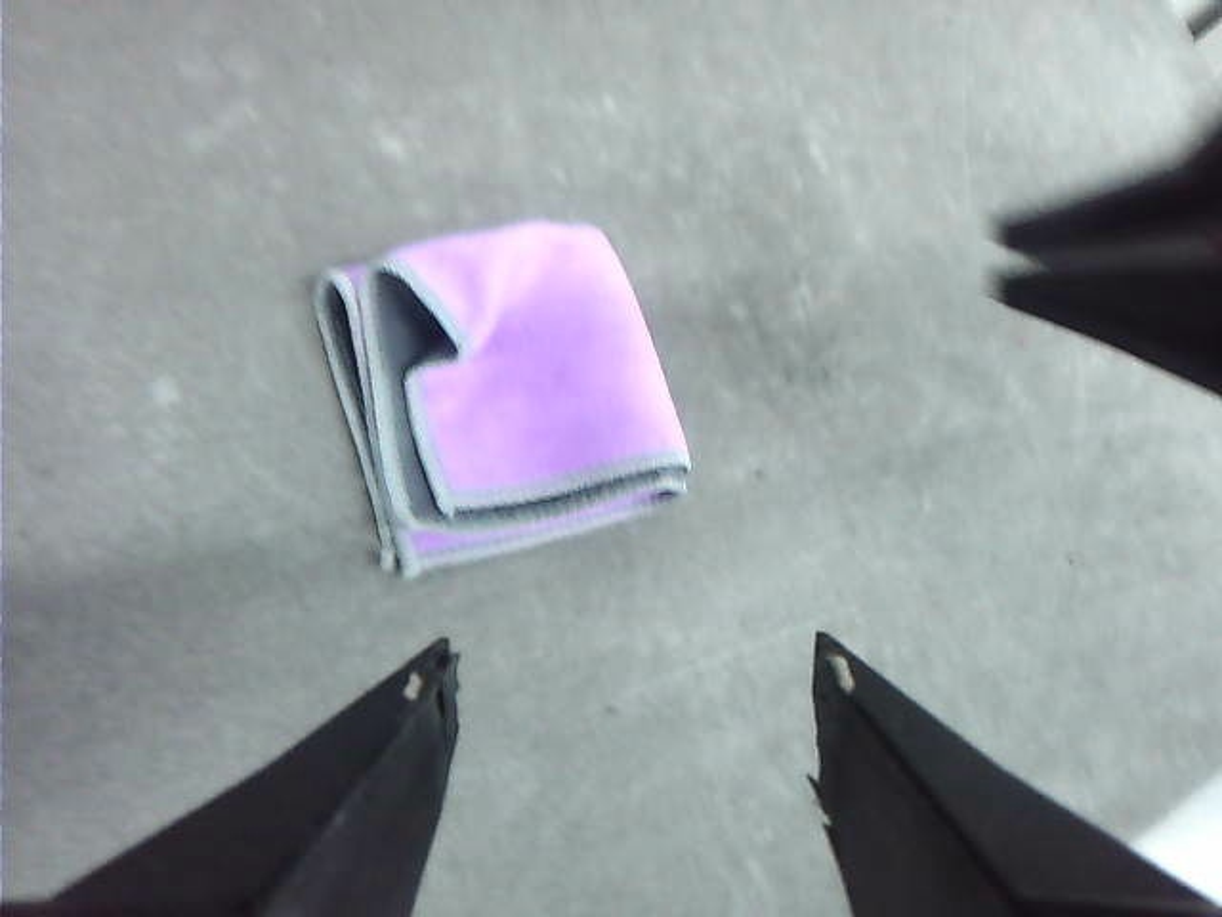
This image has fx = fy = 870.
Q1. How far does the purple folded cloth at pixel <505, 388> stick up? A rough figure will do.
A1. It stands 4 centimetres high.

